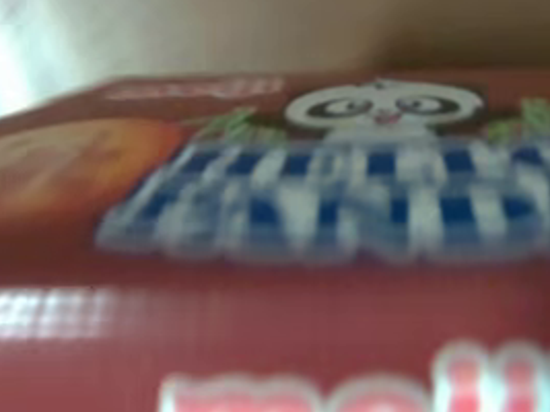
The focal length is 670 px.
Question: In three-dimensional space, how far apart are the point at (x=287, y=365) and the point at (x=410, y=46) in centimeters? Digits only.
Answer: 8.2

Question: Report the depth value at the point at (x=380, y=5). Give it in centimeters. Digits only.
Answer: 11.3

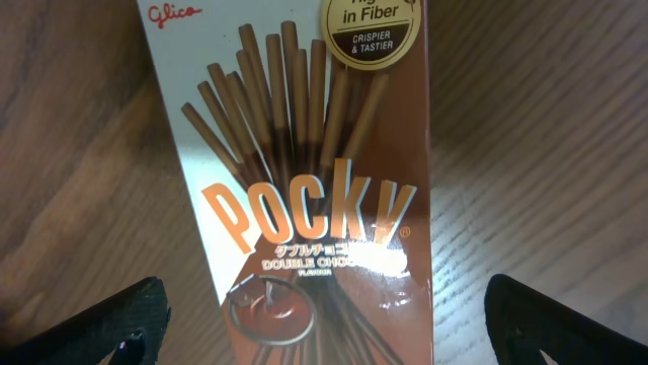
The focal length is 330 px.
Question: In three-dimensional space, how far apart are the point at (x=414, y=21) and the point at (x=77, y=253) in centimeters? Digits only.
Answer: 16.2

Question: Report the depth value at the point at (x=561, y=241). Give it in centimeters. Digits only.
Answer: 12.5

